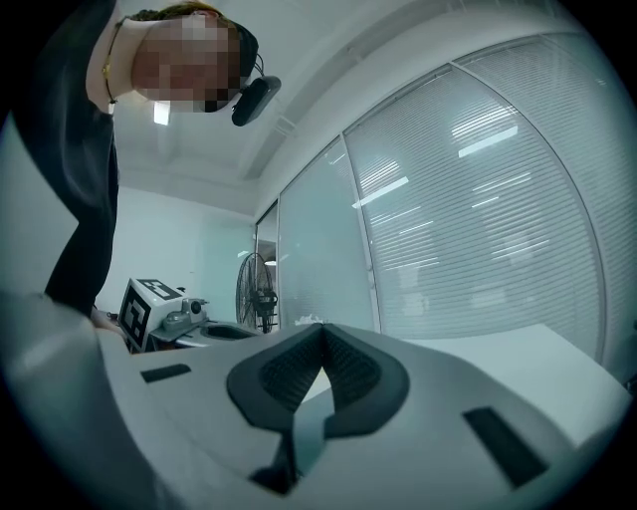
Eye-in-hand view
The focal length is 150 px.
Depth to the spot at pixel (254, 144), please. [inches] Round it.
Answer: 78 in
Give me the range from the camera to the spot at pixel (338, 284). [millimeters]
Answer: 968 mm
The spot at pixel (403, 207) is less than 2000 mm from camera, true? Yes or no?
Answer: yes
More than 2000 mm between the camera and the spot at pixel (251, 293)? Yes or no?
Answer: no
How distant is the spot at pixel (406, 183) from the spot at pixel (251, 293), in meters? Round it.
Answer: 1.29 m
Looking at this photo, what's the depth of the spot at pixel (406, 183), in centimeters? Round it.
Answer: 70 cm
